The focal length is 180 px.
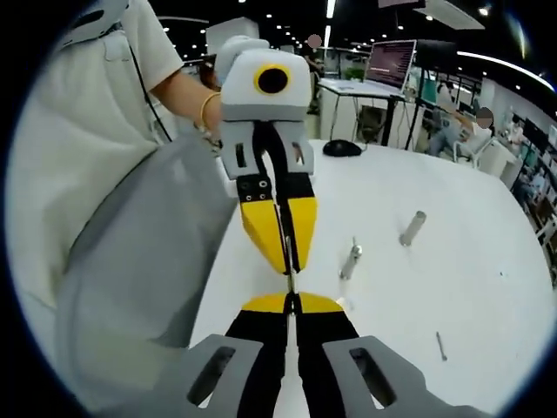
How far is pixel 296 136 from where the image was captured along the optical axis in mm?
150

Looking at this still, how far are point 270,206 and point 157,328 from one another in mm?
278

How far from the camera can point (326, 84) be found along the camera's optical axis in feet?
2.105

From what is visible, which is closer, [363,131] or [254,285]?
[254,285]

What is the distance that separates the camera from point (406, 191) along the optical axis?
1.186 ft

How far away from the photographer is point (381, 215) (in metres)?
0.311

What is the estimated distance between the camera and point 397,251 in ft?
0.836

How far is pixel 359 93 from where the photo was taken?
18.52 inches

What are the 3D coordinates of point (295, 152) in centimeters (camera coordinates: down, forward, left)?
(-4.7, 14.3, -0.6)

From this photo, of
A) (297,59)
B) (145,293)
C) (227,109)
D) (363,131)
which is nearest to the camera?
(297,59)

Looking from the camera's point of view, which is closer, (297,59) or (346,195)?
(297,59)

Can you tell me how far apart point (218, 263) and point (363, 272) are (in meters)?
0.211

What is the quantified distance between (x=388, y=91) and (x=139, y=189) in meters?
0.747

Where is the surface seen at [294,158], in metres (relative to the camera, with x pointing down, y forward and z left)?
(-0.041, 0.139, -0.005)

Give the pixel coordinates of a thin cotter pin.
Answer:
[289, 277]

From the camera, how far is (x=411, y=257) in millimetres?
244

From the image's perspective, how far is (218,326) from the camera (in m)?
0.185

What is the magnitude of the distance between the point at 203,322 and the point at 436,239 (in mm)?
404
